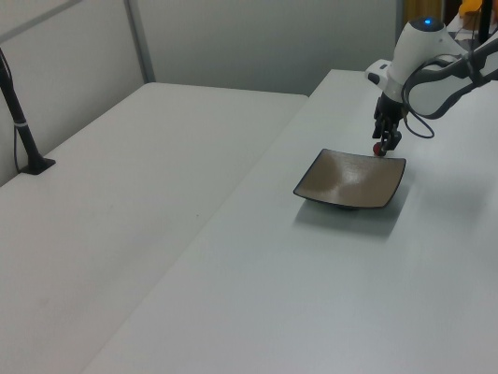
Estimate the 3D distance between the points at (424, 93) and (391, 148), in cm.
26.6
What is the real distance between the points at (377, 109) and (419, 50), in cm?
26.1
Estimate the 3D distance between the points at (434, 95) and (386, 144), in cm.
26.1
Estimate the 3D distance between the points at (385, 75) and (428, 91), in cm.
17.9
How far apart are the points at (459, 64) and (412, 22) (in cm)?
16.8
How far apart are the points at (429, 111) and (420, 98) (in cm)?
3.2
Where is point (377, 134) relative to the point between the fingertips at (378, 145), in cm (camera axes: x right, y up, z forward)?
-0.4, 3.0, 0.9
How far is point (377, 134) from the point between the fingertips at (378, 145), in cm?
3.1
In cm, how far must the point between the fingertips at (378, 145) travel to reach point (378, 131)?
3.6
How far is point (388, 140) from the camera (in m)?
1.345
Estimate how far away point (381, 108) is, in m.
1.323
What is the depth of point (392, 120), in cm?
132.5
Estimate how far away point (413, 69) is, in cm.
120.3
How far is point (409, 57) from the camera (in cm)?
118.5
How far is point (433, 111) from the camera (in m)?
1.133
